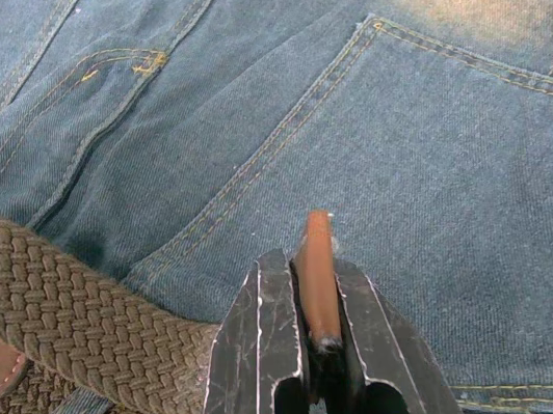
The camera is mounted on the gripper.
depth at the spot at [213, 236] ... 0.164 meters
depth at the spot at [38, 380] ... 0.134 meters
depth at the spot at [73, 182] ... 0.183 meters
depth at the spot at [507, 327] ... 0.132 meters
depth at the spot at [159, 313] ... 0.128 meters
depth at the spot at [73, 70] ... 0.219 meters
